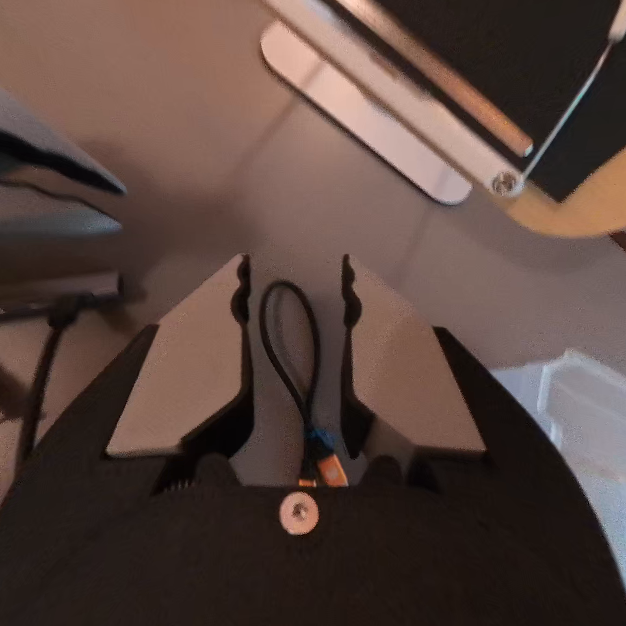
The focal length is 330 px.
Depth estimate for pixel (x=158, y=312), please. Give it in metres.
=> Looks like 0.205 metres.
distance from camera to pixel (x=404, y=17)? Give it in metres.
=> Estimated at 0.166 metres.
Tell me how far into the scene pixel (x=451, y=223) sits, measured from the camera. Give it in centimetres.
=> 28.7 centimetres, roughly.
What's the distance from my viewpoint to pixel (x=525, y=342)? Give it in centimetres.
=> I'd say 28.5 centimetres.
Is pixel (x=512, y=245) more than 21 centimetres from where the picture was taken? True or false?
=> True
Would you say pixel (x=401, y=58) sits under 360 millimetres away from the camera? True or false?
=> True
